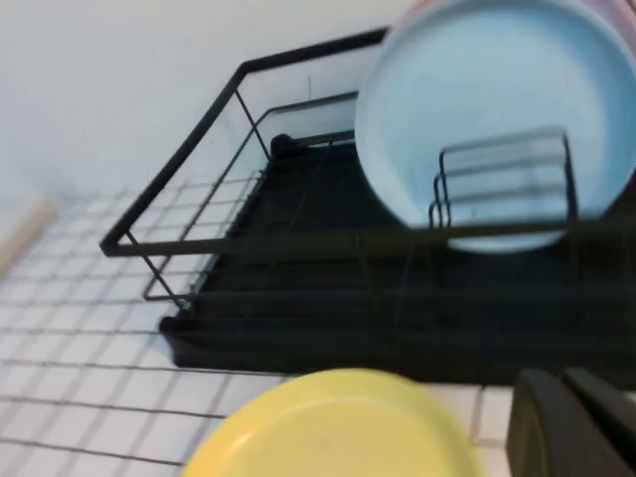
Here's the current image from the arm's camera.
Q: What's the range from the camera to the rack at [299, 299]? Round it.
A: 49 centimeters
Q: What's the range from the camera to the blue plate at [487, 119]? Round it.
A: 46 centimeters
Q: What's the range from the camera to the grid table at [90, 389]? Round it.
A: 52 centimeters
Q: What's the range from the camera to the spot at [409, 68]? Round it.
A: 45 centimeters
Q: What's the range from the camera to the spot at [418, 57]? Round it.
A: 44 centimeters
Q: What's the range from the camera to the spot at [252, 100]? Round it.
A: 70 centimeters
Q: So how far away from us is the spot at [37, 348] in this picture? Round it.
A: 60 centimeters
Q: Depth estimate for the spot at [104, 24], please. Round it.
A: 68 centimeters
